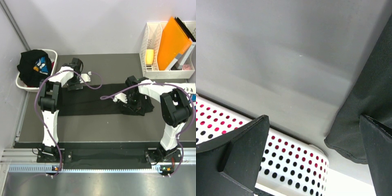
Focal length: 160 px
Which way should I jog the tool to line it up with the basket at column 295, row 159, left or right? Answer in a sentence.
Horizontally, the basket at column 295, row 159 is offset from the gripper to the left.

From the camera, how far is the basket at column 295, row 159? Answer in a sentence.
From where the picture was taken, the basket at column 295, row 159 is about 237 mm away.

